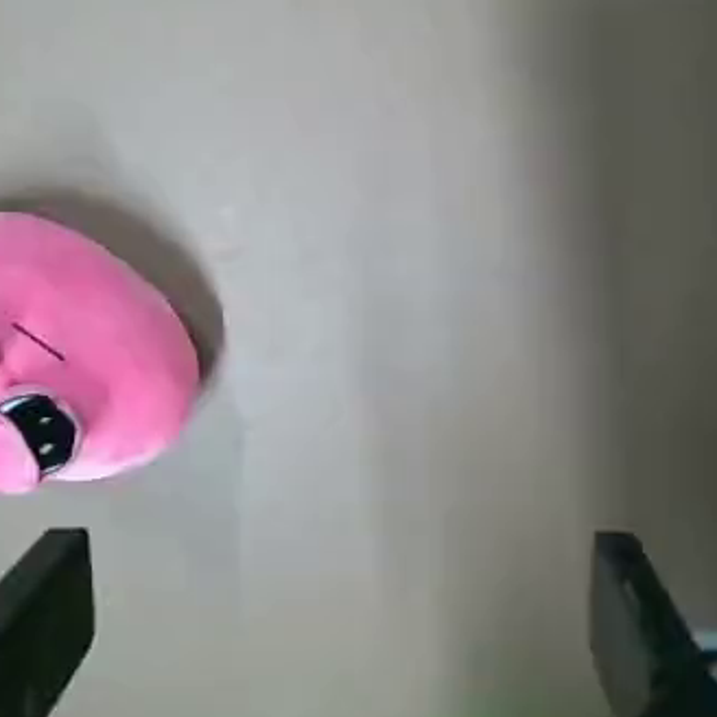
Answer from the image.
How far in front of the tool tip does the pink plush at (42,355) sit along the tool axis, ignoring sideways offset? 328 mm
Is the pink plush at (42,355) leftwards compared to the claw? Yes
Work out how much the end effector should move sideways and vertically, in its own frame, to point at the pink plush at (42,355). Left by 200 mm, down by 42 mm
